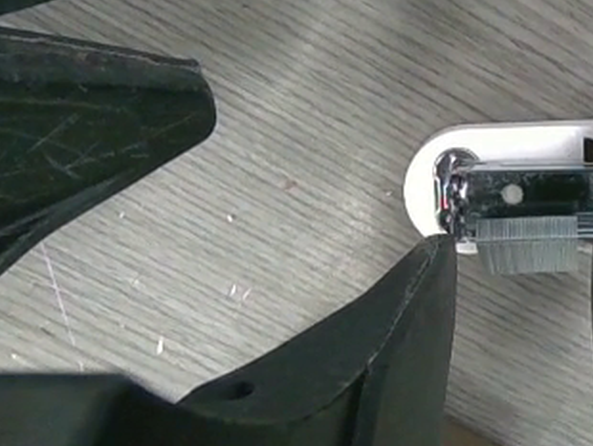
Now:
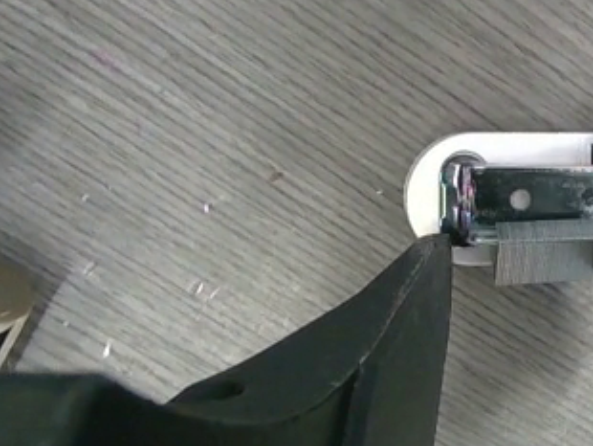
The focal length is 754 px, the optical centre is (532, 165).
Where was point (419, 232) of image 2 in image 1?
[424, 231]
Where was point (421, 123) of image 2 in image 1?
[422, 124]
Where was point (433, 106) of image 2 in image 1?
[432, 107]
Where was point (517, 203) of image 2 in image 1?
[509, 198]
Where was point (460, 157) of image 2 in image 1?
[453, 154]
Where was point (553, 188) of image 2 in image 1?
[545, 183]
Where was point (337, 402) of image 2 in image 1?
on the gripper
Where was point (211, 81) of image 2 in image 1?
[219, 100]
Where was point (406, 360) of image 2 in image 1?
on the gripper
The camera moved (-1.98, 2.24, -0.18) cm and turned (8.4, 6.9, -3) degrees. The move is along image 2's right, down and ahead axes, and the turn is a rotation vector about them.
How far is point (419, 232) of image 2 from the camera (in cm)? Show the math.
Same point in image 1: (424, 231)
Lens distortion: small
Without the rotation = (424, 231) rotated by (-8.4, -6.9, 3) degrees = (319, 339)
Shift in y = 339 - 232 = 107 px
Pixels from centre = 339 - 165 = 174 px
Depth = (focal length · move down - pixels from centre · move ahead) / shift = (754 · 2.24 - 174 · (-0.18)) / 107 = (1688.96 - (-31.32)) / 107 = 1720.28 / 107 = 16.1 cm
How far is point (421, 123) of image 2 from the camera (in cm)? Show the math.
Same point in image 1: (422, 124)
Lens distortion: small
Without the rotation = (422, 124) rotated by (-8.4, -6.9, 3) degrees = (326, 227)
Shift in y = 227 - 123 = 104 px
Pixels from centre = 227 - 165 = 62 px
Depth = (focal length · move down - pixels from centre · move ahead) / shift = (754 · 2.24 - 62 · (-0.18)) / 104 = (1688.96 - (-11.16)) / 104 = 1700.12 / 104 = 16.3 cm
